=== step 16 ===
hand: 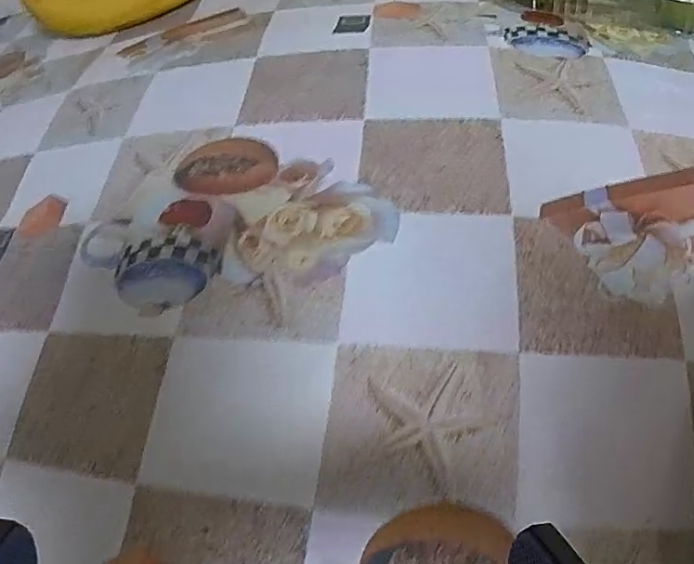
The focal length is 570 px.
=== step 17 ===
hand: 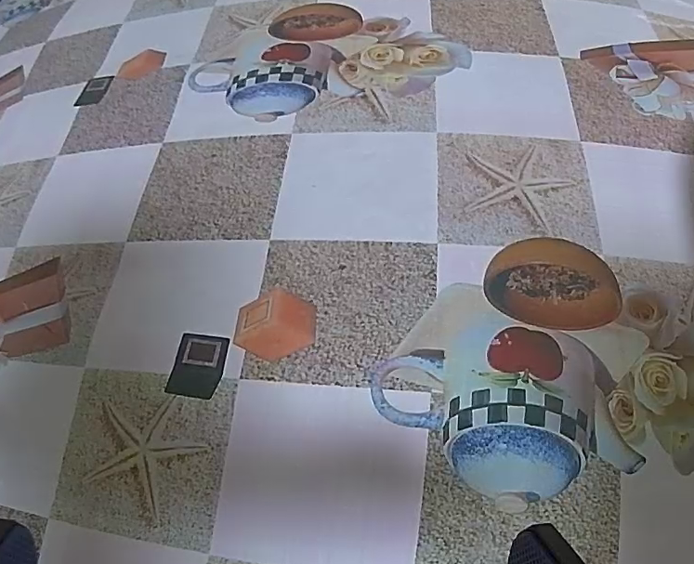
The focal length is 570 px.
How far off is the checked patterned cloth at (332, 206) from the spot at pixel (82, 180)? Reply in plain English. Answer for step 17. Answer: 13.2 centimetres or so.
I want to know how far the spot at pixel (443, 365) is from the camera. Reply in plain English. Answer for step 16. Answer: It's about 19.8 centimetres away.
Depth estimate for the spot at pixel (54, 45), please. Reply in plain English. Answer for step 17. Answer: Around 34.6 centimetres.
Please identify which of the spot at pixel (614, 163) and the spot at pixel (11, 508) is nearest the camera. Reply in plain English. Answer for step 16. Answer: Going with the spot at pixel (11, 508).
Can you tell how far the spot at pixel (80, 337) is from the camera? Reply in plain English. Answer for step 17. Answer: Approximately 21.5 centimetres.
